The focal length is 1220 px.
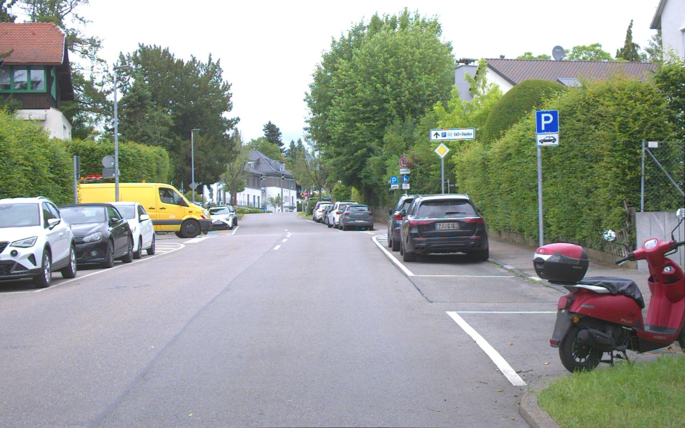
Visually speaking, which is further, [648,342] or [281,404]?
[648,342]

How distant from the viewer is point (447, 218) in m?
26.5

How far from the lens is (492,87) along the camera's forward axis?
78477 mm

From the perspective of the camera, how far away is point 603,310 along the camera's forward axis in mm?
10130

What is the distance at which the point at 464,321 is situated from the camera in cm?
1464

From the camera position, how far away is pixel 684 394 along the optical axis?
8.67 metres

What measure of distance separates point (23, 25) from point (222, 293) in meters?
55.4

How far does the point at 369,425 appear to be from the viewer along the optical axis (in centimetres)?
831

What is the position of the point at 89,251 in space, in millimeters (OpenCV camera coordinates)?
(-5231, 875, 25528)

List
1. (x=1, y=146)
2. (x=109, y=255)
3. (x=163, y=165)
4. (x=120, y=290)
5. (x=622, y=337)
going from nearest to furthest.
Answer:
(x=622, y=337) < (x=120, y=290) < (x=109, y=255) < (x=1, y=146) < (x=163, y=165)

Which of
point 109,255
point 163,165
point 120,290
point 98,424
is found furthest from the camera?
point 163,165

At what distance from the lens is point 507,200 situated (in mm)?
36890

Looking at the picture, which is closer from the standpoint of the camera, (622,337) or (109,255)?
(622,337)

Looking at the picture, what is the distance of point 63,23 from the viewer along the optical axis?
70.1 meters

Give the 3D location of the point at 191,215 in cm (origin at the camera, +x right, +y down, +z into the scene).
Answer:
(-609, 23, 5020)

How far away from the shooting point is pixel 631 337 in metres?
10.3

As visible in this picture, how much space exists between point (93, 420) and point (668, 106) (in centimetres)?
1624

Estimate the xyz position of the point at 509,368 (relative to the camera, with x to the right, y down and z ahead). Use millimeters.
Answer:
(1515, 1409, 10938)

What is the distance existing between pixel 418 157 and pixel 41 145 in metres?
35.6

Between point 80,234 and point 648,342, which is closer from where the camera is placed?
point 648,342

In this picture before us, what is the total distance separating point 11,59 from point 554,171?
35404 millimetres

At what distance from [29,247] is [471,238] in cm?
1047

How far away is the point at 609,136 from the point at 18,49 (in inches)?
2030
